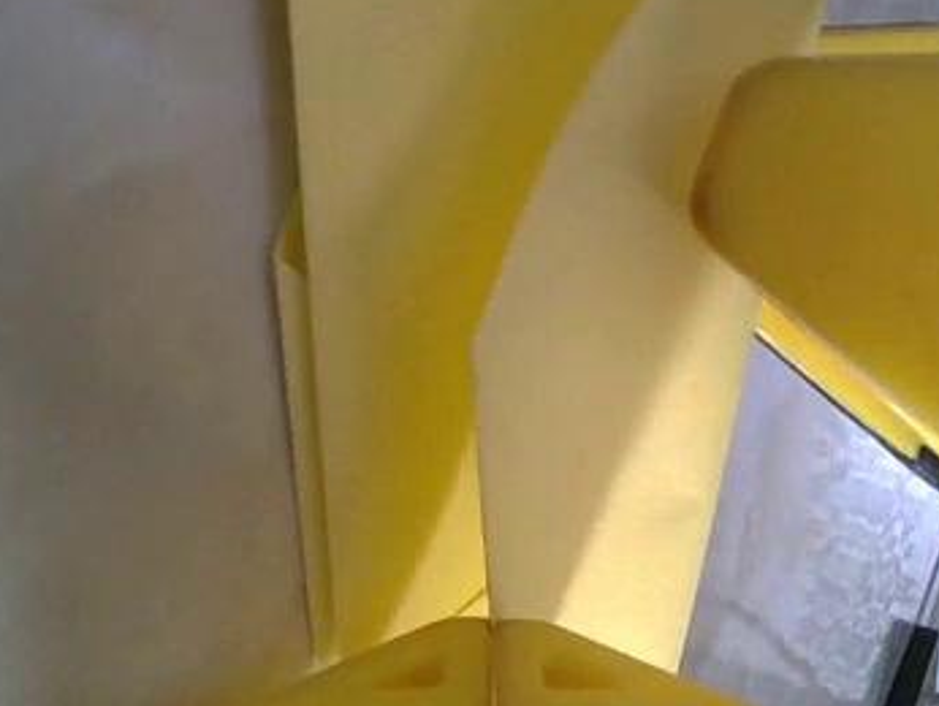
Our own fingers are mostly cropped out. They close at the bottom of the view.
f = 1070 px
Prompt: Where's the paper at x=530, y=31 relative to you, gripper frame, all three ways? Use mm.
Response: right: 3 mm, up: 50 mm and forward: 27 mm

